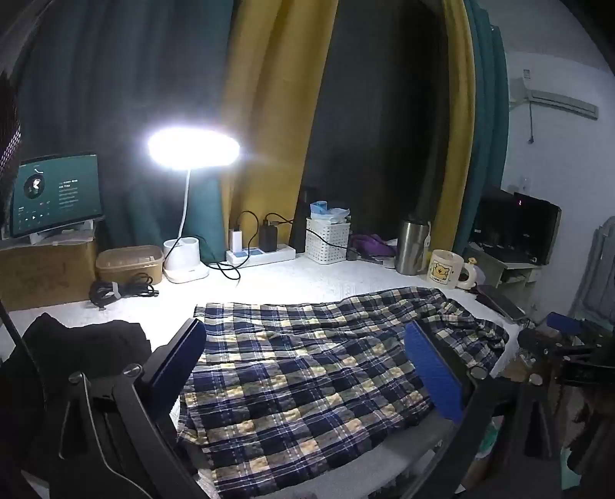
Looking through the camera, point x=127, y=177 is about 401 millimeters away.
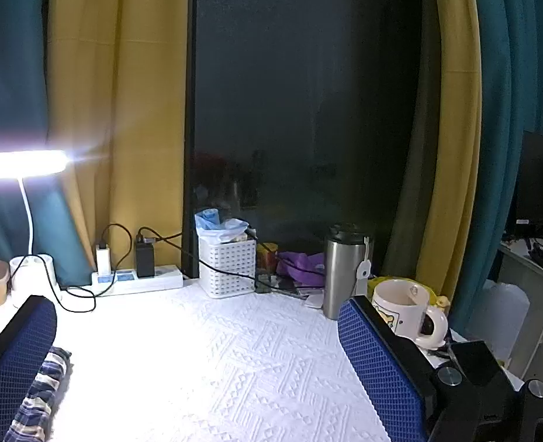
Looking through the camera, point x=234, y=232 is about 678 millimeters away.
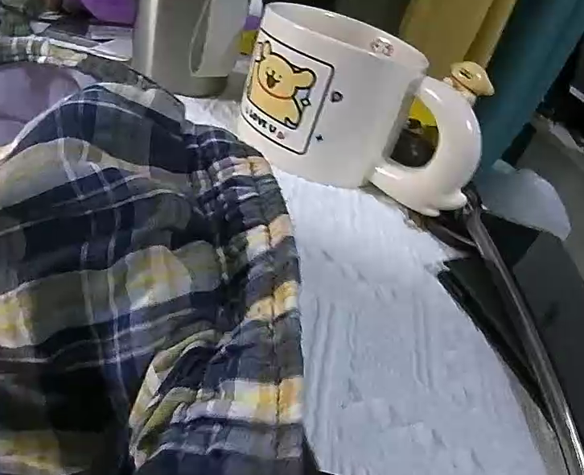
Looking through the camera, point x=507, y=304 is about 222 millimeters away.
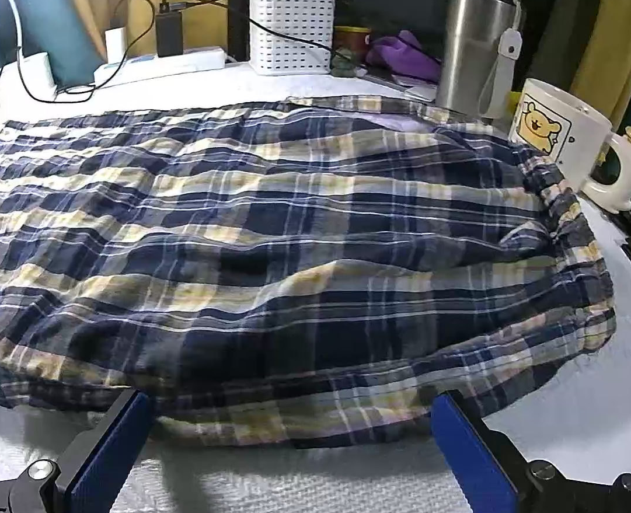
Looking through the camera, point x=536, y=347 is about 118 millimeters away.
